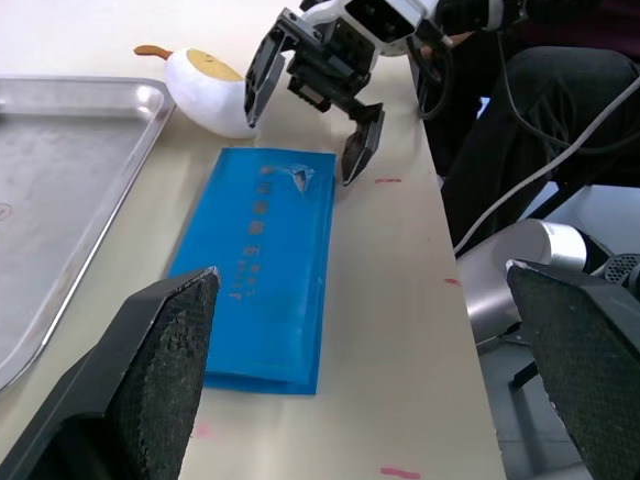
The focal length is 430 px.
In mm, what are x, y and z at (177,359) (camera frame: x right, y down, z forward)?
(-25, 21, 77)

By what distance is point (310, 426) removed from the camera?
193 millimetres

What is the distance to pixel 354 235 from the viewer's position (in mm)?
275

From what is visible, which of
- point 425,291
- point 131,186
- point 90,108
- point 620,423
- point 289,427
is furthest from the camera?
point 90,108

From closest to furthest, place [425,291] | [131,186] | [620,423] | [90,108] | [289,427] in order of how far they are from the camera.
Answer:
[620,423], [289,427], [425,291], [131,186], [90,108]

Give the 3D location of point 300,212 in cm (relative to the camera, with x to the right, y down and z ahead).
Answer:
(-1.2, -1.6, 26.0)

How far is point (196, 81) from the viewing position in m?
0.31

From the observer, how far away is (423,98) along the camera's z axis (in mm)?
384

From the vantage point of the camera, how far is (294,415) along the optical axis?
0.644ft

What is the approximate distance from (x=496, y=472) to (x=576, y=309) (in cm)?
14.1

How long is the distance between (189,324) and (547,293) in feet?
0.23

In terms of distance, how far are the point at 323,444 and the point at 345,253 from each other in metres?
0.11

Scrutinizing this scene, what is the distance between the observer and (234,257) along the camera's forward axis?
0.24m

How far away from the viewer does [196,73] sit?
31.4 centimetres

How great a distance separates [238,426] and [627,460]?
0.16 m

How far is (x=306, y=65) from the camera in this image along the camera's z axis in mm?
297

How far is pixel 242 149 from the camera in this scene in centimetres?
30.1

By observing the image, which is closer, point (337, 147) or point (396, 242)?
point (396, 242)

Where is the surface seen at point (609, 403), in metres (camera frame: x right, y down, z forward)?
(0.046, 0.026, 0.068)

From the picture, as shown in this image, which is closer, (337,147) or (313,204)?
(313,204)

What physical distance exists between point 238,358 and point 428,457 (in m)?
0.09

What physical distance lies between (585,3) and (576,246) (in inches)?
8.47

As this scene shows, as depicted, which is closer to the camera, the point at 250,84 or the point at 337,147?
the point at 250,84
